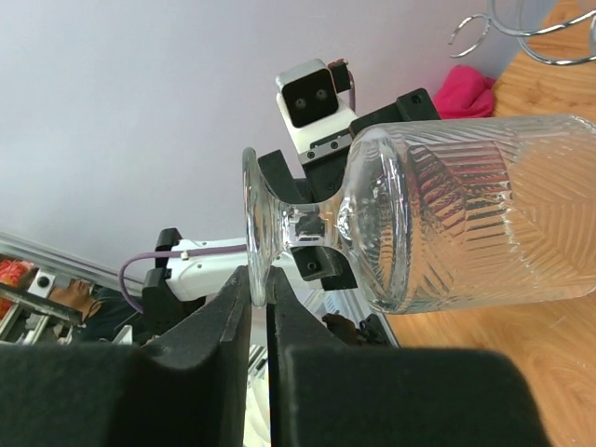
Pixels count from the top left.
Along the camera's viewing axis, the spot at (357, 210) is 13 centimetres out.
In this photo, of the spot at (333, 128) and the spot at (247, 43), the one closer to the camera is the spot at (333, 128).
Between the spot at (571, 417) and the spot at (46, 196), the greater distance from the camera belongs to the spot at (46, 196).
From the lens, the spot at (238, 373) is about 7 centimetres away.
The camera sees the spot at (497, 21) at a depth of 68 centimetres.
